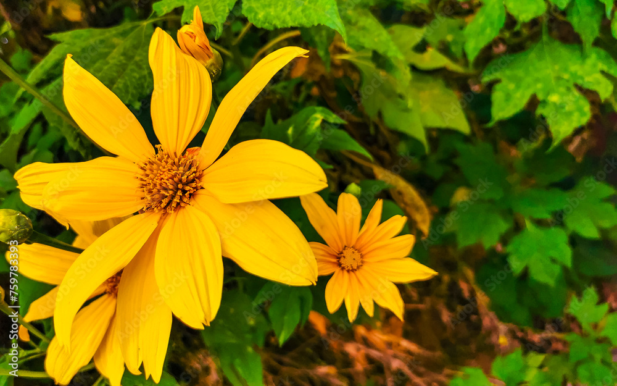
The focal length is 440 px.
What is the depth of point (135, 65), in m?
0.21
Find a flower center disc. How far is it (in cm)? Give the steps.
Pixel: (169, 180)
Edge pixels: (144, 204), (196, 153)
Size in pixels = sqrt((196 - 144)^2 + (204 - 153)^2) = 73 px
True size: about 2.7 cm
Distance from the camera = focal length * true size / size in pixels = 440 * 2.7 / 73 = 16.3 cm
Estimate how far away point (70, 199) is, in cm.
14.9
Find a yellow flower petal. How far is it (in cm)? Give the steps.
Pixel: (143, 314)
Edge pixels: (147, 375), (154, 231)
Size in pixels = sqrt((154 - 147)^2 + (375 - 231)^2) = 144 px
True size: about 4.9 cm
Distance from the camera = focal length * true size / size in pixels = 440 * 4.9 / 144 = 15.0 cm
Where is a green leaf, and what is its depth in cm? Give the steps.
Pixel: (102, 60)
Edge pixels: (32, 70), (147, 57)
Size in pixels = sqrt((147 - 32)^2 + (70 - 57)^2) = 116 px
True size: about 5.3 cm
Distance from the camera = focal length * true size / size in pixels = 440 * 5.3 / 116 = 20.1 cm
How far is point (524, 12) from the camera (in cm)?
20.8
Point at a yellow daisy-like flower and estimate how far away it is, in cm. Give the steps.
Pixel: (175, 196)
Edge pixels: (66, 344), (284, 48)
Size in pixels = sqrt((284 - 66)^2 + (344 - 48)^2) = 368 px
True size: about 12.6 cm
Distance from the camera = focal length * true size / size in pixels = 440 * 12.6 / 368 = 15.1 cm
